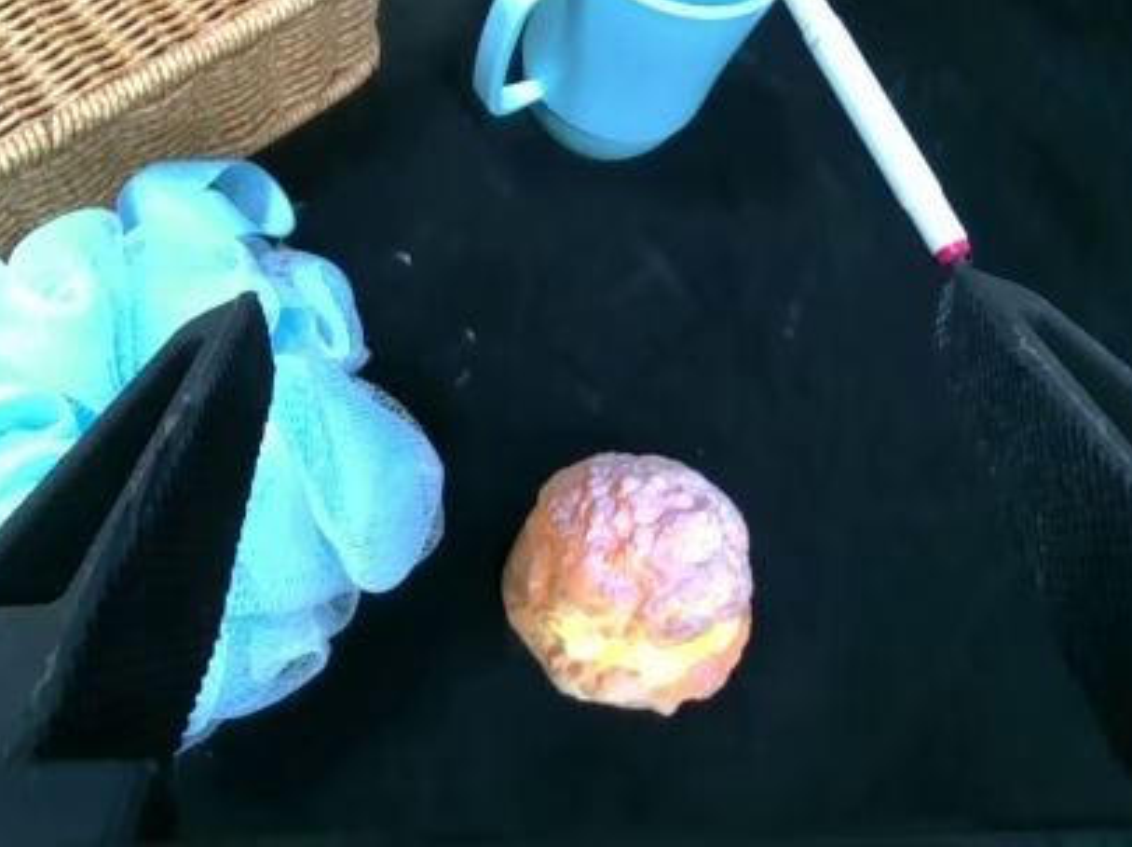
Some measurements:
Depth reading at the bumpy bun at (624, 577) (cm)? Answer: 24.8
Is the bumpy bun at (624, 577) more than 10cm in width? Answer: nope
